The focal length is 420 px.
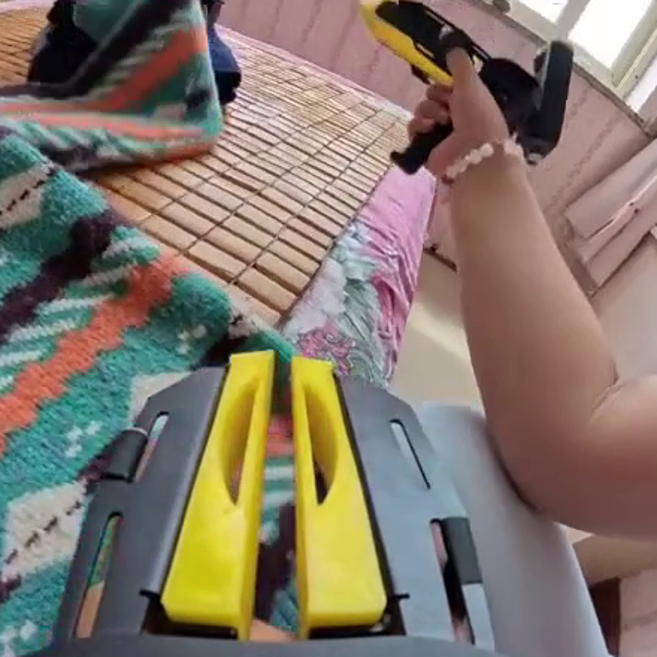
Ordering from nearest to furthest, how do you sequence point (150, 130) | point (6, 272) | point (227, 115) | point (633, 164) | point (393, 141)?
point (6, 272), point (150, 130), point (227, 115), point (393, 141), point (633, 164)

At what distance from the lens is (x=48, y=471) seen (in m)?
0.138

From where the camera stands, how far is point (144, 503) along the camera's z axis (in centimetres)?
7.1

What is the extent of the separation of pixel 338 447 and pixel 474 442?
0.229m

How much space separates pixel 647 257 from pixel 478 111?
49.90 inches

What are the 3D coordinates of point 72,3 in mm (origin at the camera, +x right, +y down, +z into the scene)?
(-281, -383, 343)

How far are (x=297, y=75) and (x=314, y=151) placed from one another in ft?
1.402

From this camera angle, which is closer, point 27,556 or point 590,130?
point 27,556

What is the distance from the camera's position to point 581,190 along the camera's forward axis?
138.8cm

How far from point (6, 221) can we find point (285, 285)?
189 millimetres

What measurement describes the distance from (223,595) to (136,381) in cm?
14.5

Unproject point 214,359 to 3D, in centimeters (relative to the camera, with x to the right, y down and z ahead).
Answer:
(-5.9, 1.6, 21.2)

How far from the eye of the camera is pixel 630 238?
1190 millimetres

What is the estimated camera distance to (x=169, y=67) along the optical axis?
1.168 feet

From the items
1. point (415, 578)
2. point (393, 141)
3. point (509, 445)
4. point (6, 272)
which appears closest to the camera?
point (415, 578)

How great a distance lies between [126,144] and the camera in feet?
0.972

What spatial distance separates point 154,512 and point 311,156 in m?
0.484

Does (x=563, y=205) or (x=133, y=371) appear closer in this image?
(x=133, y=371)

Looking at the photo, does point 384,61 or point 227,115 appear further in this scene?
point 384,61

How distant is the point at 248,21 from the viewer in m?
1.340

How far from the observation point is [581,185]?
1381 mm

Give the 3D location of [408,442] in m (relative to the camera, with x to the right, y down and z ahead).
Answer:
(0.018, 0.025, 0.092)

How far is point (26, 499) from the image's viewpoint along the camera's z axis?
0.126 m
